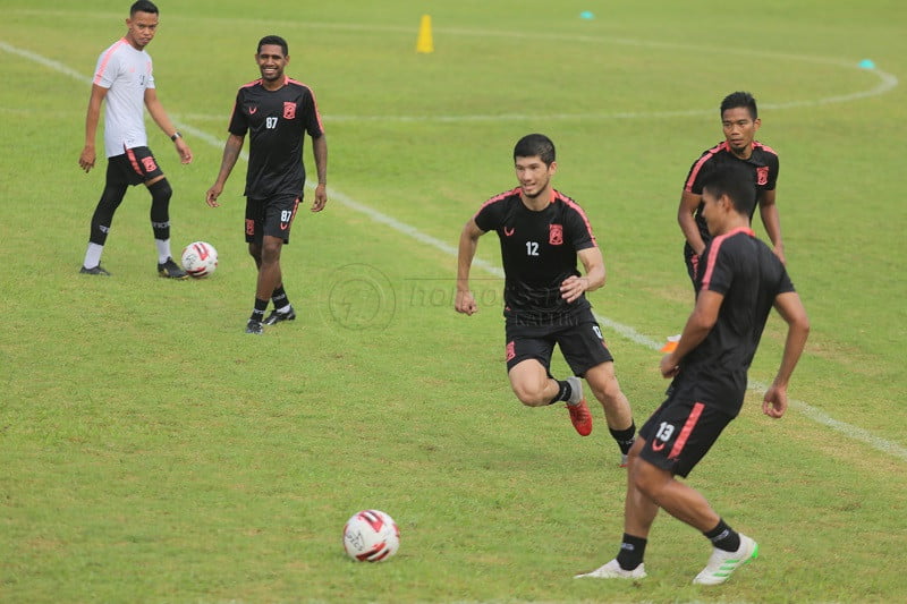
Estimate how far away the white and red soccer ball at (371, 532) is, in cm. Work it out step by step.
Opposite edges: (342, 536), (400, 535)
Physical size ≈ 30.3 cm
Apparent size = √((400 − 342)² + (536 − 535)²) = 58 px
Focal length ≈ 2530 px
Depth = focal length × physical size ÷ apparent size = 2530 × 30.3 ÷ 58 = 1321.7 cm
